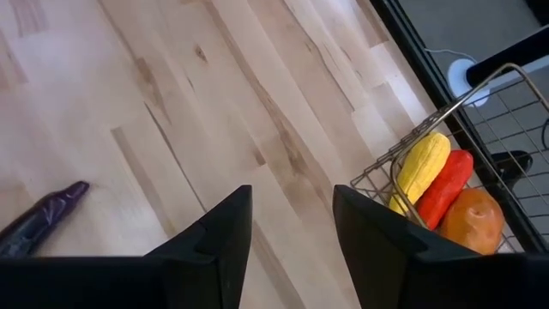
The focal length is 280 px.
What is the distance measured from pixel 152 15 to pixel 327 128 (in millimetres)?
253

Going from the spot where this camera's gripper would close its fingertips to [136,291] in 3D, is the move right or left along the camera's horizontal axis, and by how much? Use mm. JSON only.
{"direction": "left", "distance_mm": 29}

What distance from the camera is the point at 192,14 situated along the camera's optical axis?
1.131ft

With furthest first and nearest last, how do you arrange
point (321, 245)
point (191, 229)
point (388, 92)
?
1. point (388, 92)
2. point (321, 245)
3. point (191, 229)

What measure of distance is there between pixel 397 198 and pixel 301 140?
5.31 inches

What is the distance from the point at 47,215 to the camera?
241 mm

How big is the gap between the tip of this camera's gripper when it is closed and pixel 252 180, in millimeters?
214

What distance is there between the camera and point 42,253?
0.836ft

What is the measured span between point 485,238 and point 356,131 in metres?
0.191

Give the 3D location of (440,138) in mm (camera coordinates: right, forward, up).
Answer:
(209, 349, 18)

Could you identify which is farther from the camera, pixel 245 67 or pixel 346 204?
pixel 245 67

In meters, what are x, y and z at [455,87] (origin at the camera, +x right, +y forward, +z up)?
(0.990, 1.514, 0.361)

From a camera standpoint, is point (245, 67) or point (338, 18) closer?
point (245, 67)

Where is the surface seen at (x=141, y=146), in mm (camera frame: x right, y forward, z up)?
(-140, 297, 7)

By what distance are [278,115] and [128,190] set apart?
186mm

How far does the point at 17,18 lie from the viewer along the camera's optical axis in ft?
0.957

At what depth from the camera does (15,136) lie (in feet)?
0.881

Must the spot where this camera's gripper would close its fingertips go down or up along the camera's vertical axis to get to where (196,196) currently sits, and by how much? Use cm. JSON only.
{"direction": "down", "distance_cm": 2.8}

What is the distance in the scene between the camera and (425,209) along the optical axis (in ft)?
1.148

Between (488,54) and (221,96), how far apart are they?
6.626 feet

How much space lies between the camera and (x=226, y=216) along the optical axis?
0.254 feet

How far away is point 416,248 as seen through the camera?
61mm

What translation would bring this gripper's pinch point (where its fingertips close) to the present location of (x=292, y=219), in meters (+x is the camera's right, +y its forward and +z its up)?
(0.012, 0.213, -0.057)

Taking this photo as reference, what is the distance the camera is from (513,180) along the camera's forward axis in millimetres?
384

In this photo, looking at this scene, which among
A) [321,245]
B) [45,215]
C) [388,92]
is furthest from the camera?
[388,92]

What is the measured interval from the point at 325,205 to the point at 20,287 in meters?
0.318
